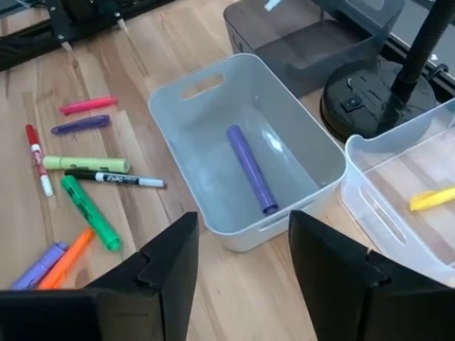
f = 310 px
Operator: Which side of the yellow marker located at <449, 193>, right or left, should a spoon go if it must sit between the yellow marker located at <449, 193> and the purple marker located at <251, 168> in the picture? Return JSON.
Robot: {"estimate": "left"}
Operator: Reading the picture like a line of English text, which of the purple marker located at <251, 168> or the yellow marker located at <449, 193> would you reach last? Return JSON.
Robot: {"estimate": "the yellow marker"}
